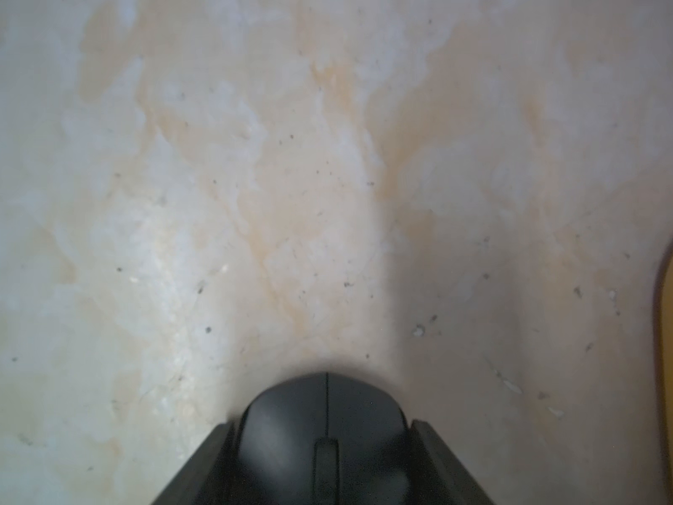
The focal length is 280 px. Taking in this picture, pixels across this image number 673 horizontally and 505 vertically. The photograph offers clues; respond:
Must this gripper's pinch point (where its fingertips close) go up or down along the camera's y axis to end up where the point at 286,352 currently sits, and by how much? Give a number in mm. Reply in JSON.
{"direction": "up", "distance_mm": 25}

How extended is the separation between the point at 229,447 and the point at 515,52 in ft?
0.49

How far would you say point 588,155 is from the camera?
106 millimetres

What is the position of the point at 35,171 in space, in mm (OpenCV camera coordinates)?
(-87, -22, 79)

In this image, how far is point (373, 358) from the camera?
0.308ft

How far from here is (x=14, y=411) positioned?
0.257 ft

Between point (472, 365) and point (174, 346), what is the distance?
99 mm

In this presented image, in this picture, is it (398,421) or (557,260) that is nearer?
(398,421)

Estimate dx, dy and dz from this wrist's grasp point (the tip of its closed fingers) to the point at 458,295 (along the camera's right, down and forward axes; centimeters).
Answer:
(4.5, -4.1, 0.6)

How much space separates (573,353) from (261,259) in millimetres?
115

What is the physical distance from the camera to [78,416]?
0.265 feet

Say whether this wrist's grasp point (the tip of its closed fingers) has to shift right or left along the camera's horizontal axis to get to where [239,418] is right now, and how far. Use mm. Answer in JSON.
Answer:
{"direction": "left", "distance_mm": 28}

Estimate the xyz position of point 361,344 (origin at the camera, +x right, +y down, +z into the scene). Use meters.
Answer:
(0.008, 0.029, 0.093)

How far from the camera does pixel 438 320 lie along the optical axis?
0.320ft

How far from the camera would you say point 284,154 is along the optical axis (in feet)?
0.29

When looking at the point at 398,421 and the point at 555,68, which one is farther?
the point at 555,68

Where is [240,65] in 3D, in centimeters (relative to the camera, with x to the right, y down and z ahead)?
(-2.9, -5.3, 8.7)

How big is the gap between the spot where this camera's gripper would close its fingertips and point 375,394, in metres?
0.02

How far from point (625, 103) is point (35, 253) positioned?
0.20 meters

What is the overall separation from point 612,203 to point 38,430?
202mm

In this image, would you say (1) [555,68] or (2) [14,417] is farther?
(1) [555,68]

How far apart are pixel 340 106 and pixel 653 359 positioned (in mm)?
143

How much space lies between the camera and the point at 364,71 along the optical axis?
3.67 inches

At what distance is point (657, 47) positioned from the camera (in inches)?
4.30

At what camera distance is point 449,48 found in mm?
97
